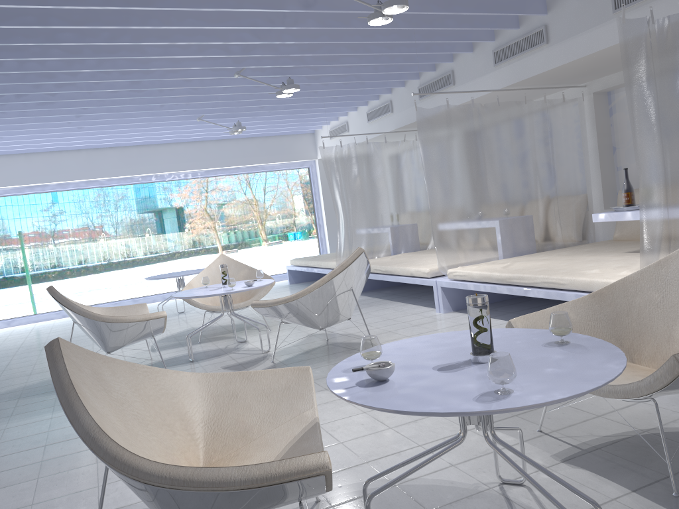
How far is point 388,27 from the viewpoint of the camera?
15.7 feet

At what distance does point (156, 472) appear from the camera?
4.24 ft

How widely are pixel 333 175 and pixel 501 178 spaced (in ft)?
7.81

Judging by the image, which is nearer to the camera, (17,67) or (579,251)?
(17,67)

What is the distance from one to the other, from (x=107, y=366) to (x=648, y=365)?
6.57ft

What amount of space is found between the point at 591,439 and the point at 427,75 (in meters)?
5.26

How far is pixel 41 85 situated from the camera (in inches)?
211

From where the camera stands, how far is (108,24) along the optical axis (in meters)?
3.96

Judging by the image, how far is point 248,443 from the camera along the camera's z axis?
6.30 feet

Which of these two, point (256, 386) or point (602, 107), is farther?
point (602, 107)

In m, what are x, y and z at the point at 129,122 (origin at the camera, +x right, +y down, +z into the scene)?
(-2.61, -1.64, 7.32)

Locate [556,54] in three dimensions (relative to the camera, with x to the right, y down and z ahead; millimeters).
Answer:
(1833, -1693, 4963)

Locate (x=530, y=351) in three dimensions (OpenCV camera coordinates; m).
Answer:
(0.55, 0.28, 1.71)

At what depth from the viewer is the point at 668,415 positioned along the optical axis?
2.44 m

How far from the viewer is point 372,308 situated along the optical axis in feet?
19.9

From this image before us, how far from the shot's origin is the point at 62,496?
2413mm

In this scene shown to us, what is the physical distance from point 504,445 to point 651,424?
1090mm

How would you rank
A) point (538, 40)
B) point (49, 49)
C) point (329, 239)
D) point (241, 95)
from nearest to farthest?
point (49, 49) → point (538, 40) → point (241, 95) → point (329, 239)

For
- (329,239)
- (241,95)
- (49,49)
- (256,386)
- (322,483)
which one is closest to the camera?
(322,483)

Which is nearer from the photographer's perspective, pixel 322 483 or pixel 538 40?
pixel 322 483

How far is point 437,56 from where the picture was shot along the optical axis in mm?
6201

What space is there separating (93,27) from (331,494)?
11.2 ft

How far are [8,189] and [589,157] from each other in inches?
305
